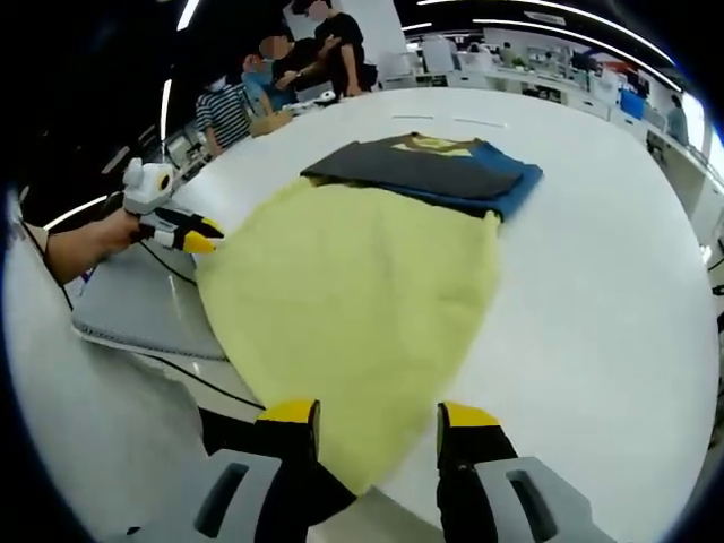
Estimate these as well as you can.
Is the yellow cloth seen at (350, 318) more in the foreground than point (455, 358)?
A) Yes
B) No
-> B
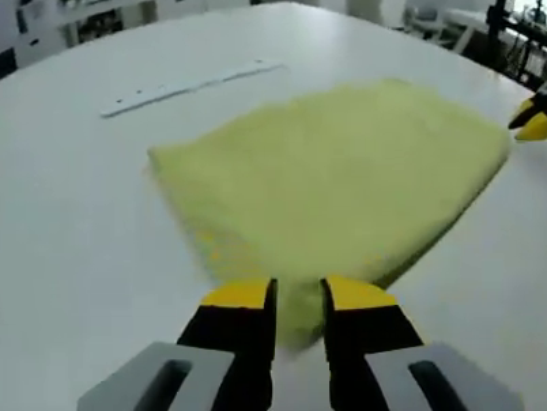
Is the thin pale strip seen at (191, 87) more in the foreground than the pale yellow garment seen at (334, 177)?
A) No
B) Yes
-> A
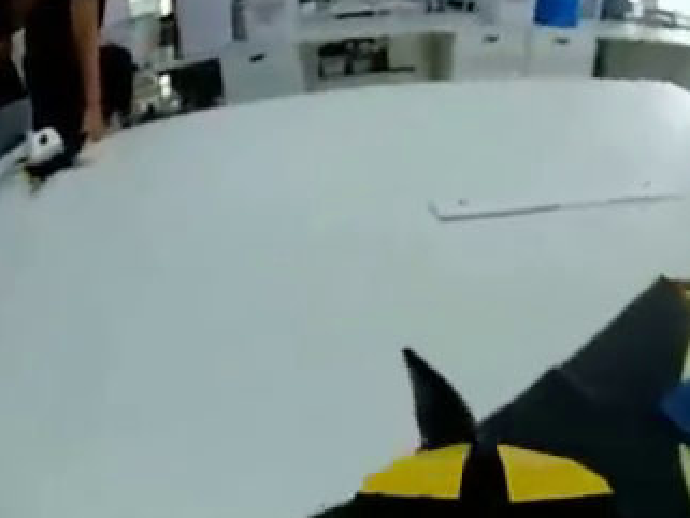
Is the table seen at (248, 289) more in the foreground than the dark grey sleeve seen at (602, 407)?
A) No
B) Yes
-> A
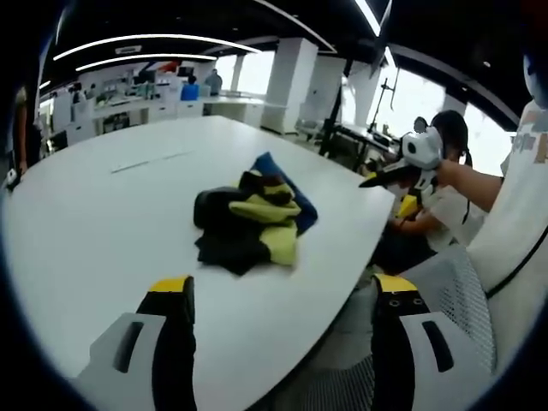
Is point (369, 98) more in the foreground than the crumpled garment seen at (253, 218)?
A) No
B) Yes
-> A
